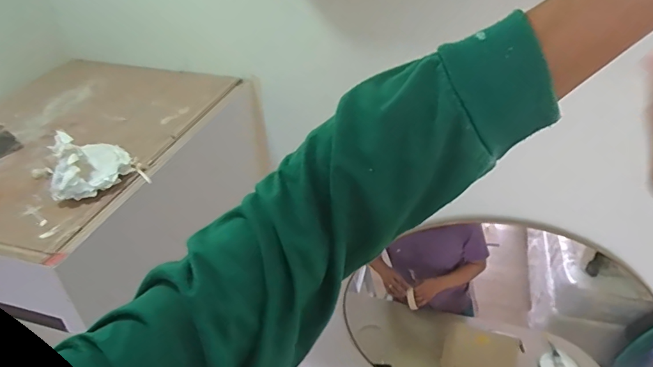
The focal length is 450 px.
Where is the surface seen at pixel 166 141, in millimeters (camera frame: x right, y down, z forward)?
(-296, -78, 842)

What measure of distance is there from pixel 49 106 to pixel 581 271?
2653mm

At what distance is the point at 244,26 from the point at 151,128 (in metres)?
0.357

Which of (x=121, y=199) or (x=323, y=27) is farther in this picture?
(x=323, y=27)

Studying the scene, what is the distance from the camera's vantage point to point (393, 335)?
207.0cm

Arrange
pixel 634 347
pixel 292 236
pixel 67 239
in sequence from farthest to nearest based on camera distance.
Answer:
pixel 634 347
pixel 67 239
pixel 292 236

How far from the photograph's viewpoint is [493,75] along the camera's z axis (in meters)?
0.255

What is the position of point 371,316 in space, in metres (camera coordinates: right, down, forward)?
(0.218, 0.643, 2.194)

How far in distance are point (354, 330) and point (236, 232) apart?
1.810m

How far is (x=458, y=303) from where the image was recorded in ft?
6.778

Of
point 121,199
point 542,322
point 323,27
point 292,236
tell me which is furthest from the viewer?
point 542,322

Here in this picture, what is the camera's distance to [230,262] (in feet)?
0.874

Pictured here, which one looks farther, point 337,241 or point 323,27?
point 323,27

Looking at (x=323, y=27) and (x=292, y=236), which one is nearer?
(x=292, y=236)

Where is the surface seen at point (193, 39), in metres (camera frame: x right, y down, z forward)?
(-0.306, -0.332, 1.048)

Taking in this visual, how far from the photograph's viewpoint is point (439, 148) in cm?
26.7

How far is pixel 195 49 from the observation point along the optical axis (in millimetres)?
1079

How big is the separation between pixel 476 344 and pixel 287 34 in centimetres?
140.6

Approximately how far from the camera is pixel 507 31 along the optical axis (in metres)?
0.256

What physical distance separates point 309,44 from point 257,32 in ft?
0.479

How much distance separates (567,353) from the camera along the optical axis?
6.396 ft

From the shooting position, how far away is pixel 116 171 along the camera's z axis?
2.416 ft

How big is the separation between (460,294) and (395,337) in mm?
355
